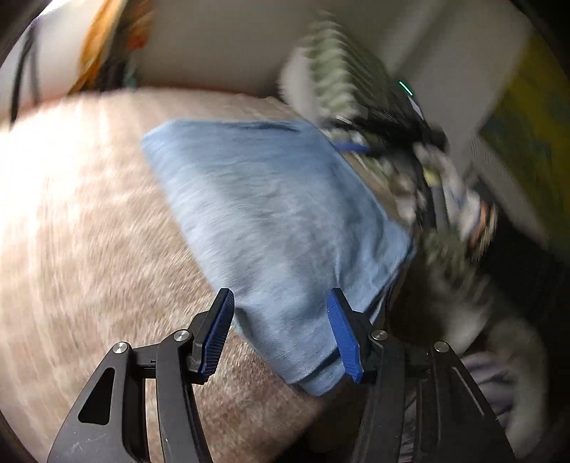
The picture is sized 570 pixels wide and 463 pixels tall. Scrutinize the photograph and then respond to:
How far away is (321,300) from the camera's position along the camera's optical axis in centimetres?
13.7

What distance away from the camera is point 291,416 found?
3.95 inches

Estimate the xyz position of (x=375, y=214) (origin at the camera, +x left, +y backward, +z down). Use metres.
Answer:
(-0.103, -0.232, -0.026)

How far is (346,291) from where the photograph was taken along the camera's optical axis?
0.500 ft

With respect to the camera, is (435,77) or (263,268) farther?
(435,77)

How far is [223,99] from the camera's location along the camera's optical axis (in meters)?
0.390

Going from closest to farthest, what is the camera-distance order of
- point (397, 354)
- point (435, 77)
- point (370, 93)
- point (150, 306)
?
point (397, 354) → point (150, 306) → point (370, 93) → point (435, 77)

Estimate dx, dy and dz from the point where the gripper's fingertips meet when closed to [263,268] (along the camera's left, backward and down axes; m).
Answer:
(0.012, -0.002, -0.016)

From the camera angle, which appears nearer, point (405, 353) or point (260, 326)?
point (405, 353)

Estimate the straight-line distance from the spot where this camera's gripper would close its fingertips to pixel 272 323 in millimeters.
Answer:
20

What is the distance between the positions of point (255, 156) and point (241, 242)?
101 mm

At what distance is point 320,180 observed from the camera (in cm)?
22.0

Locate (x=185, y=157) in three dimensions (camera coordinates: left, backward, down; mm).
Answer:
(80, -160, -65)

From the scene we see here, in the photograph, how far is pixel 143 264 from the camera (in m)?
0.120

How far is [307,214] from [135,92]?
0.385m

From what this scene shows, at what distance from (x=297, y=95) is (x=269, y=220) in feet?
1.632

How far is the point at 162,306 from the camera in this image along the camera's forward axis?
112mm

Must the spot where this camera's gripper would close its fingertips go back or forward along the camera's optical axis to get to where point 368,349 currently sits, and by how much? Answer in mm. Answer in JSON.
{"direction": "back", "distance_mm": 62}

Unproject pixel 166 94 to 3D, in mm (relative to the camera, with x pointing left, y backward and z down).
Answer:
(216, -302, -264)

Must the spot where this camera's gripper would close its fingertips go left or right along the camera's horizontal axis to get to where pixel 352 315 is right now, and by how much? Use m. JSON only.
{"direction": "right", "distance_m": 0.030}

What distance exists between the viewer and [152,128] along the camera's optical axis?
0.705 feet

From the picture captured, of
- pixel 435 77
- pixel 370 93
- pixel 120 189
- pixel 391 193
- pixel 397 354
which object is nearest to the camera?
pixel 397 354

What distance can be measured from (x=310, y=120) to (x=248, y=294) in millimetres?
526

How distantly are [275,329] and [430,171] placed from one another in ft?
0.866

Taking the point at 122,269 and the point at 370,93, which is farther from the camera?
the point at 370,93

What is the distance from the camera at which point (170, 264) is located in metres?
0.132

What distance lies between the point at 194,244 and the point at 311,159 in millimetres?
166
